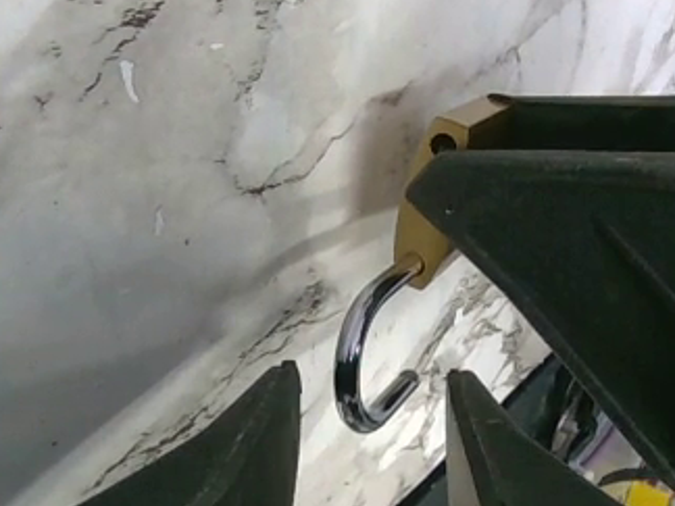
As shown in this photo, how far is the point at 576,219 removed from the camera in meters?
0.144

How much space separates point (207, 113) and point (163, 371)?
0.159 feet

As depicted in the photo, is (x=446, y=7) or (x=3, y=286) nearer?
(x=3, y=286)

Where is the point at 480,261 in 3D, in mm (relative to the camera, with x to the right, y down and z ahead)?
(28, 2, 157)

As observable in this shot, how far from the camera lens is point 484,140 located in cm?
17.0

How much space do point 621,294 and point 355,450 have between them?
116 mm

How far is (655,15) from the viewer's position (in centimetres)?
31.1

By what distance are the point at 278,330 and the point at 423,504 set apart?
0.556 feet

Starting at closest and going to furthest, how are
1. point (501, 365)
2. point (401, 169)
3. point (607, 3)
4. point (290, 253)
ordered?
point (290, 253), point (401, 169), point (607, 3), point (501, 365)

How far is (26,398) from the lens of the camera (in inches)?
5.00

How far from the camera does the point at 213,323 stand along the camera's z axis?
0.159 m

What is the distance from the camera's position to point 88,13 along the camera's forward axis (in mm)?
111

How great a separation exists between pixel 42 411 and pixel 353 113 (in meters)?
0.082

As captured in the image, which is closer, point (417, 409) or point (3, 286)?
point (3, 286)

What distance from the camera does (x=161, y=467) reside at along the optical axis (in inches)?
3.84

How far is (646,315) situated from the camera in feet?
0.468

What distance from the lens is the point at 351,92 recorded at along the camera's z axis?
0.166 meters

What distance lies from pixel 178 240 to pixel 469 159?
5.4cm

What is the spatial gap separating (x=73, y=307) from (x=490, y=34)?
0.127 metres

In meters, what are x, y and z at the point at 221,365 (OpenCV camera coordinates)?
(-0.023, 0.023, 0.166)

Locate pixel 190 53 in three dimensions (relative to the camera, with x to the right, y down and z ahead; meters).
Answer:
(-0.022, -0.030, 0.128)

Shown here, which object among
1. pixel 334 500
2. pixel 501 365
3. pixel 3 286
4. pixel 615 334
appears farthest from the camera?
pixel 501 365

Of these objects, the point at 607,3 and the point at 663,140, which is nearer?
the point at 663,140
